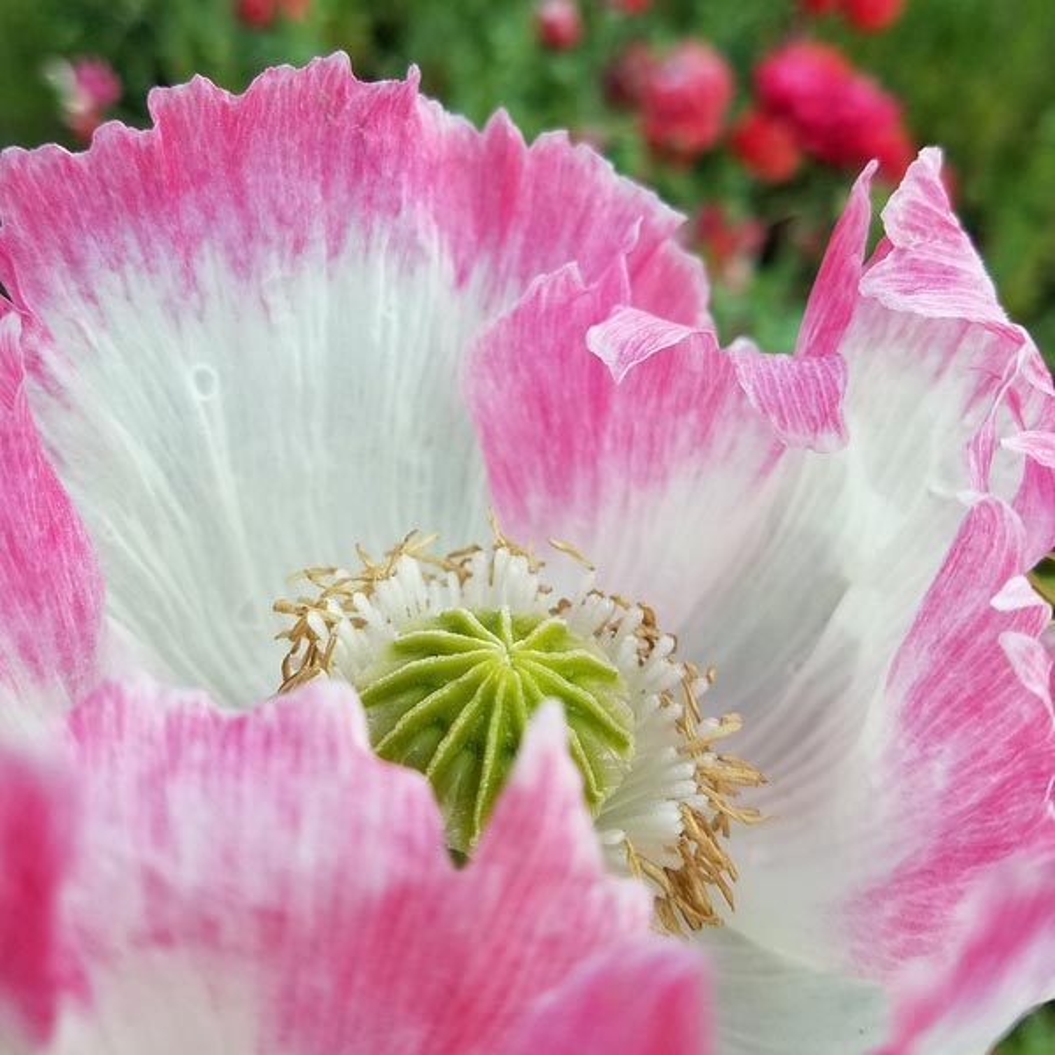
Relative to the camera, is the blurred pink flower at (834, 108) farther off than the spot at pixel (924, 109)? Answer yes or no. No.
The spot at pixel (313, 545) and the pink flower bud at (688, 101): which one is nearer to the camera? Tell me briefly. Going with the spot at pixel (313, 545).
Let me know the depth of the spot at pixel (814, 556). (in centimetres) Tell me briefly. 28 cm, roughly.
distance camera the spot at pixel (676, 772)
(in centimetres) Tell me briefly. The camera is 28 cm from the spot at pixel (676, 772).
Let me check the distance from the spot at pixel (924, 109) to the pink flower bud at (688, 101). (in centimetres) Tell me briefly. Around 27 cm, point to point.
